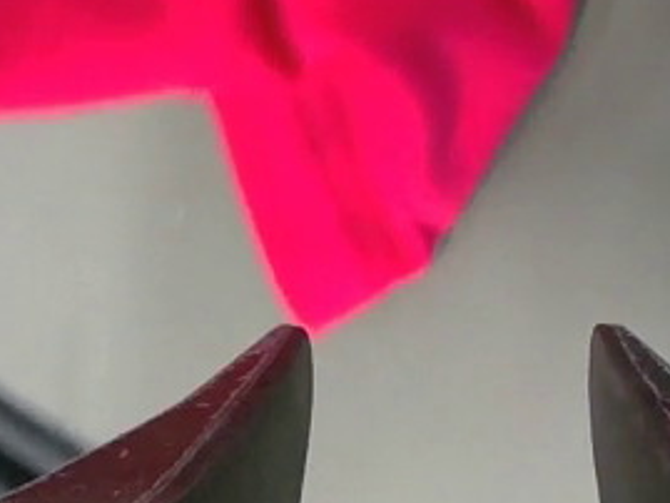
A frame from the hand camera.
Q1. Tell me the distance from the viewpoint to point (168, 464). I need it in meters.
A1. It's roughly 0.09 meters from the lens.

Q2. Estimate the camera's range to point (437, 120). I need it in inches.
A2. The depth is 7 inches.

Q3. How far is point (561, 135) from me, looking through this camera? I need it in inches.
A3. Roughly 7 inches from the viewpoint.

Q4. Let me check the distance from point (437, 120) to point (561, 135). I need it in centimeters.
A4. Somewhere around 2 centimeters.

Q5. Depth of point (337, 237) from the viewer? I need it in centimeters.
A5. Approximately 21 centimeters.

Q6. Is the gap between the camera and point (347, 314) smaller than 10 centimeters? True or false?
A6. False

